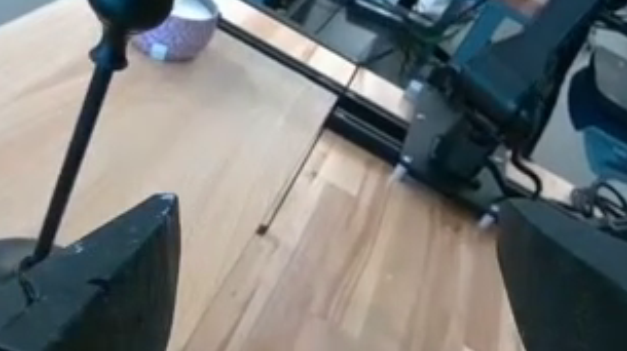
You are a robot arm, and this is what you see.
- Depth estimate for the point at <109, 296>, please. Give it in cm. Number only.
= 7.5
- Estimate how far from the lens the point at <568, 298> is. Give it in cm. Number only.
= 8.9
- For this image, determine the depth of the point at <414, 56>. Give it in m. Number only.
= 2.902
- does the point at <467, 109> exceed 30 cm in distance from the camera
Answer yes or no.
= Yes.
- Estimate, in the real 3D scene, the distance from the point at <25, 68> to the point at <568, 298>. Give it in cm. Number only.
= 35.3
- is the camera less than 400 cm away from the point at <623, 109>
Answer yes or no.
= Yes.
